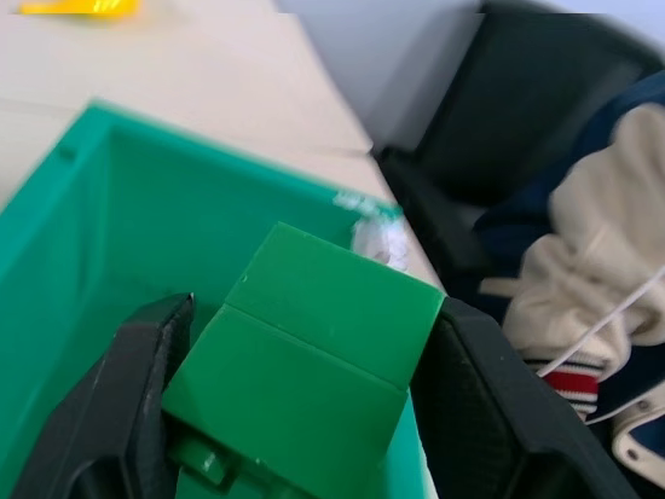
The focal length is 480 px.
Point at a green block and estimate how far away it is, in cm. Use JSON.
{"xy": [287, 394], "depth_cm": 7.4}
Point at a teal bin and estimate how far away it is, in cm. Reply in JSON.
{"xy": [123, 201], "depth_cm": 18.9}
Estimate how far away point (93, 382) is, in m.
0.07
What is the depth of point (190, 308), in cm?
10.1
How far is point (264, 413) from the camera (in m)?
0.07
